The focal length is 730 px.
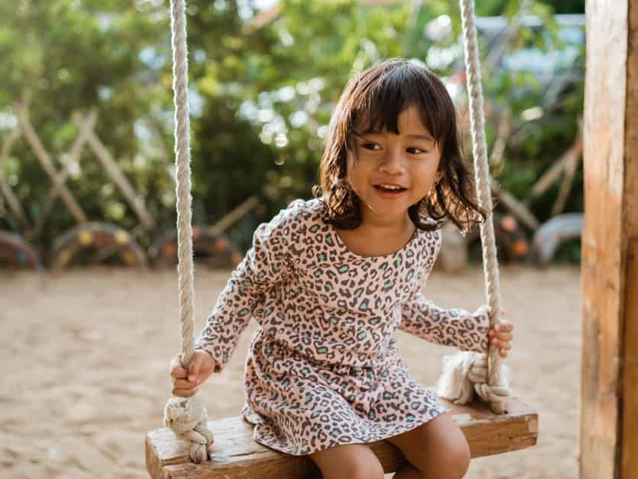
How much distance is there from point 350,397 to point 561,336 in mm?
2910

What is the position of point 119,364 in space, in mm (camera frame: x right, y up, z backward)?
(-951, -596, -3476)

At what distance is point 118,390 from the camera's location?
3.11 metres

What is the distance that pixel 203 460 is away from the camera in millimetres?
1369

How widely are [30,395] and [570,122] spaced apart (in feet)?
18.1

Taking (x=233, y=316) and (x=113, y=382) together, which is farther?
(x=113, y=382)

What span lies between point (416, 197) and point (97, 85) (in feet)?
16.7

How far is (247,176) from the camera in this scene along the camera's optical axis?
20.6 ft

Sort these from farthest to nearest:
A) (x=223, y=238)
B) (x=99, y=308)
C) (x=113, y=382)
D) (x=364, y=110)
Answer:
(x=223, y=238) → (x=99, y=308) → (x=113, y=382) → (x=364, y=110)

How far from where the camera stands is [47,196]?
19.5 feet

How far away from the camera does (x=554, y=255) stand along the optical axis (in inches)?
255

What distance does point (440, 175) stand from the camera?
64.4 inches

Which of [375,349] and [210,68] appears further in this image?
[210,68]

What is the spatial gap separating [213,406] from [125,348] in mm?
988

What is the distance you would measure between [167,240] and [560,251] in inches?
137

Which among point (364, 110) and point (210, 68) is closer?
point (364, 110)

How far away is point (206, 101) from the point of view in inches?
247

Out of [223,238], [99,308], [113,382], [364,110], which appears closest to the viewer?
[364,110]

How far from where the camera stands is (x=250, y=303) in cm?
156

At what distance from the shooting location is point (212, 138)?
248 inches

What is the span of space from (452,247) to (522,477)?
3.74 metres

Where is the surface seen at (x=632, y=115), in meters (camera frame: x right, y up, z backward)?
(0.70, 0.28, -1.61)

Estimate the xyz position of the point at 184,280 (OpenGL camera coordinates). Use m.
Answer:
(-0.25, -0.08, -1.35)
